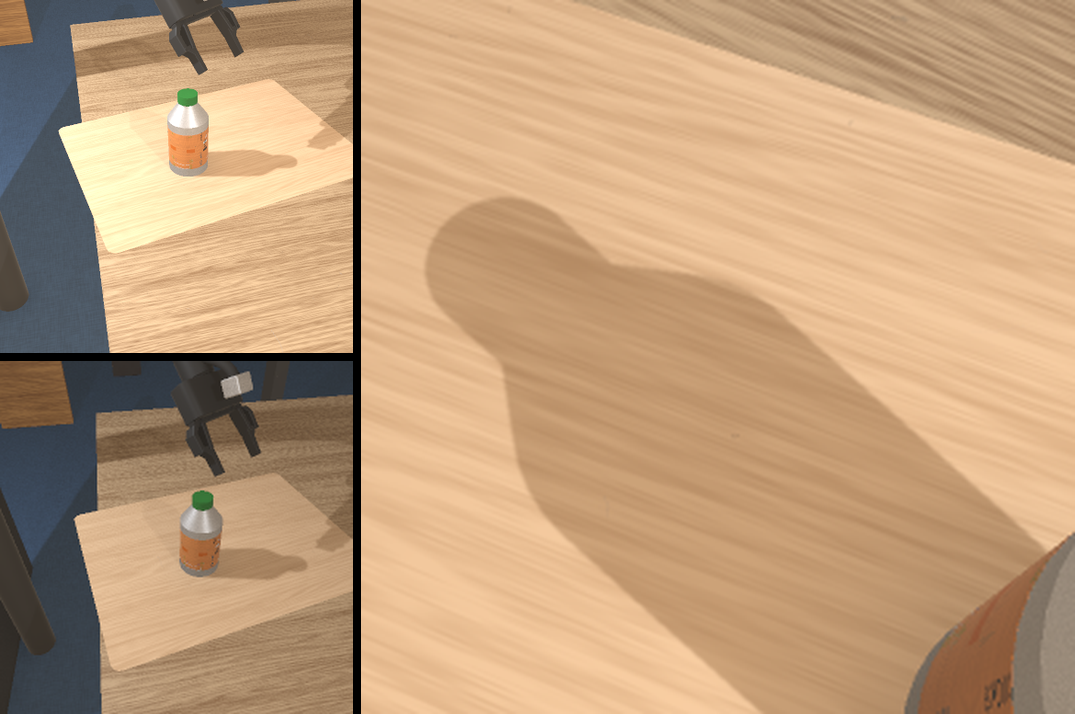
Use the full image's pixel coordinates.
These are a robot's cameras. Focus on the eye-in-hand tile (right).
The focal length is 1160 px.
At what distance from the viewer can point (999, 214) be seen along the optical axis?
28.3 centimetres

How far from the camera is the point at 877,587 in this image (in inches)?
9.69

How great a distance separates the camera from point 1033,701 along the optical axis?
153 mm

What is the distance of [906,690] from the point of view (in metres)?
0.24

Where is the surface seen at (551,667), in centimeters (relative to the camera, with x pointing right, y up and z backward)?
(-3.4, -6.2, -23.6)

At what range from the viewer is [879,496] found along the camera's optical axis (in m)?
0.25

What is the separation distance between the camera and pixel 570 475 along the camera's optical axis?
252 mm

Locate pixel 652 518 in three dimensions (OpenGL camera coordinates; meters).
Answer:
(-0.014, -0.034, -0.249)

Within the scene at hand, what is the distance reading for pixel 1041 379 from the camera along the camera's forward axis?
267 millimetres

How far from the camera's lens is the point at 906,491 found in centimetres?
25.5

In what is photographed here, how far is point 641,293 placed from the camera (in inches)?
10.62

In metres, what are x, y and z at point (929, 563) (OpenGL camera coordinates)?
(0.044, -0.043, -0.249)
